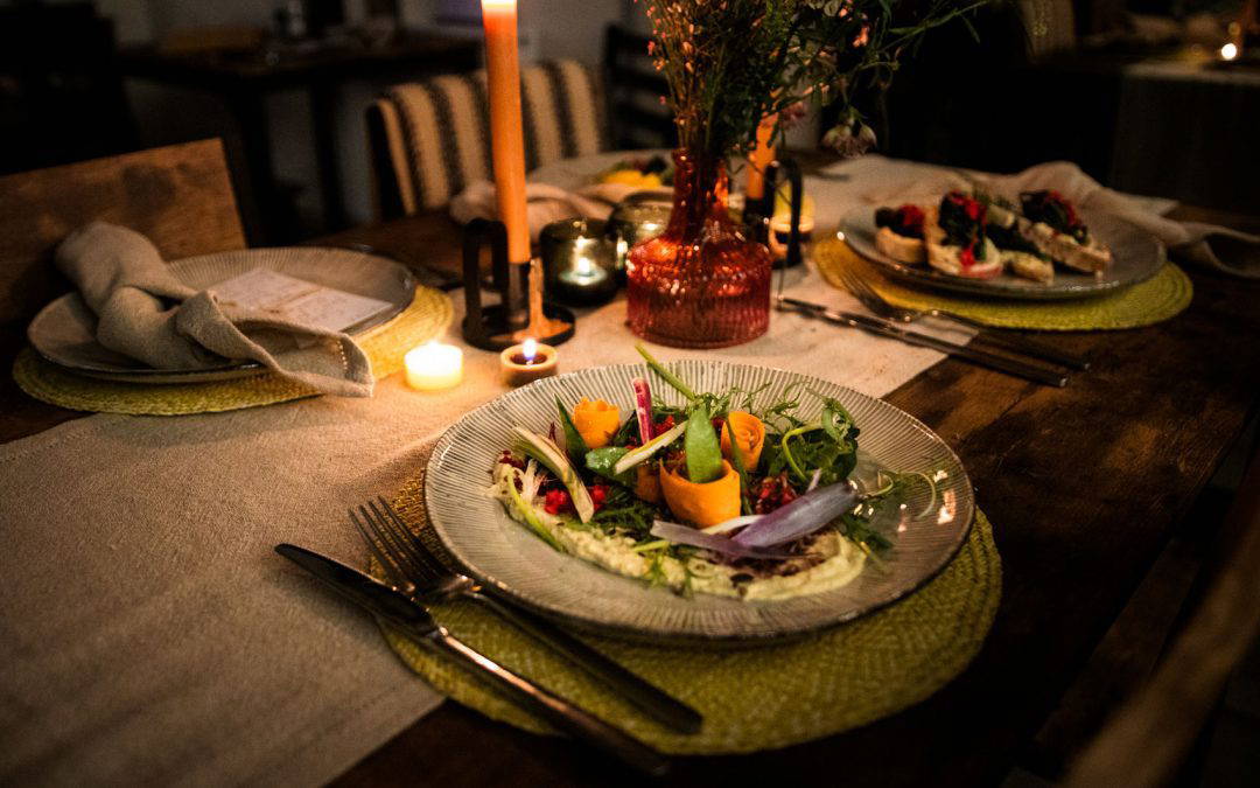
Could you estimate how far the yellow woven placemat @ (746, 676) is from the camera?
59.5 cm, roughly.
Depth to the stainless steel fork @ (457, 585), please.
Close to 63.1 cm.
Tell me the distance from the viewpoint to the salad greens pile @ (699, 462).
Around 65.9 cm.
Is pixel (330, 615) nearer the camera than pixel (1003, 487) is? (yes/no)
Yes.
